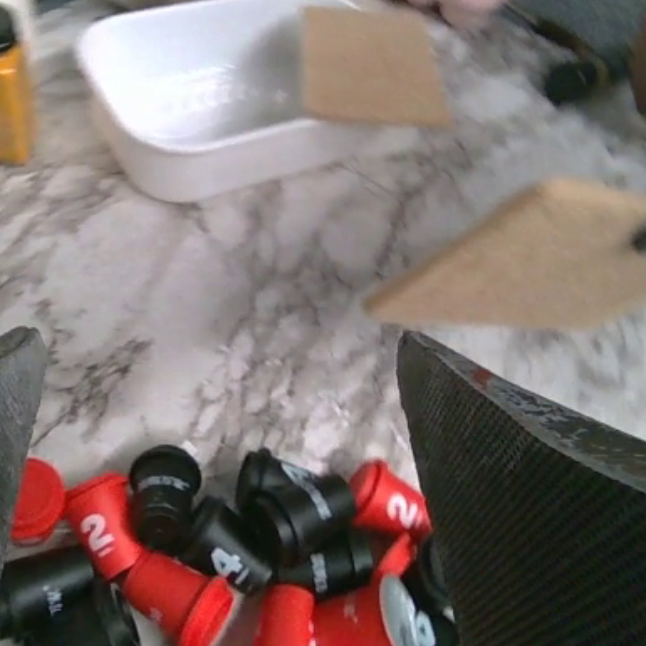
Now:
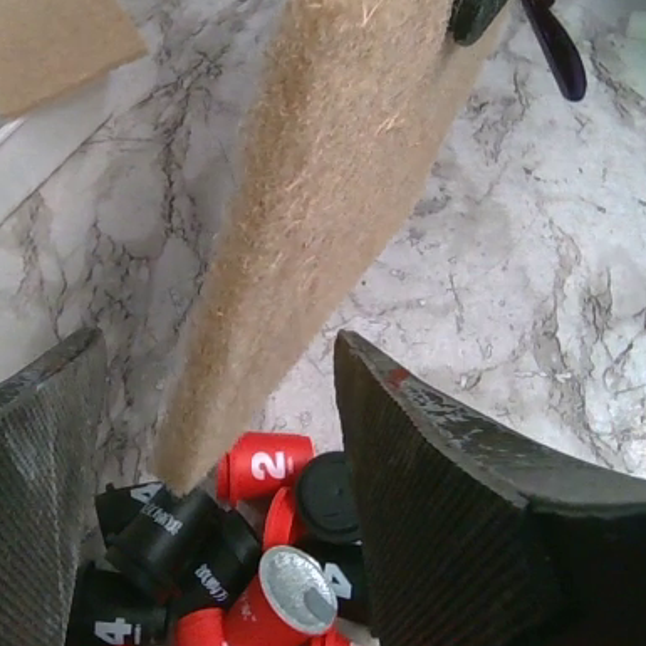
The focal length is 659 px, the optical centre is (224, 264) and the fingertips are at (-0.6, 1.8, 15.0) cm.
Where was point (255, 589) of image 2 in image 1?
[369, 599]
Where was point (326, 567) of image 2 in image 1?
[419, 615]
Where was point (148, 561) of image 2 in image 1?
[294, 524]
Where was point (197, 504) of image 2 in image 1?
[346, 503]
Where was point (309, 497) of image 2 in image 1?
[434, 553]
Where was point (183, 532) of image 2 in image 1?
[329, 520]
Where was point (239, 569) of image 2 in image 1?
[349, 575]
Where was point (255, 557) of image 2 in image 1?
[366, 574]
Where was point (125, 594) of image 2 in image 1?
[248, 540]
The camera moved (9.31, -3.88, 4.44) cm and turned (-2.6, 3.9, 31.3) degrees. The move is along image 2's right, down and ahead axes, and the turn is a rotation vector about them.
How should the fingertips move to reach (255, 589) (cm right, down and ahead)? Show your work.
Match in image 1: (369, 599)
Lens distortion: small
With the camera's turn undone = (369, 599) rotated by (2.6, -3.9, -31.3) degrees = (461, 451)
Shift in x = 461 − 255 = 206 px
Pixels from centre = 461 − 224 = 237 px
Depth = (focal length × move right − pixels from centre × move ahead) / shift = (659 × 9.31 − 237 × 4.44) / 206 = (6135.29 − 1052.28) / 206 = 5083.01 / 206 = 24.7 cm
Right of the camera = (x − centre x) × depth / focal length = (255 − 224) × 24.7 / 659 = 1.2 cm
Down from the camera = (y − centre y) × depth / focal length = (589 − 264) × 24.7 / 659 = 12.2 cm
Offset = (right, down, depth) − fingertips = (1.2, 12.2, 24.7) − (-0.6, 1.8, 15.0) = (1.8, 10.4, 9.7) cm
Between the fingers? no
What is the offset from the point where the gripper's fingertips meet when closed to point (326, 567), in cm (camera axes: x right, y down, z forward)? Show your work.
Match in image 1: (419, 615)
Lens distortion: small
With the camera's turn undone = (419, 615) rotated by (2.6, -3.9, -31.3) degrees = (508, 438)
Shift in x = 508 − 326 = 182 px
Pixels from centre = 508 − 224 = 284 px
Depth = (focal length × move right − pixels from centre × move ahead) / shift = (659 × 9.31 − 284 × 4.44) / 182 = (6135.29 − 1260.96) / 182 = 4874.33 / 182 = 26.8 cm
Right of the camera ≈ 4.2 cm
Down from the camera ≈ 12.5 cm
Offset = (right, down, depth) − fingertips = (4.2, 12.5, 26.8) − (-0.6, 1.8, 15.0) = (4.8, 10.7, 11.8) cm
Between the fingers? no
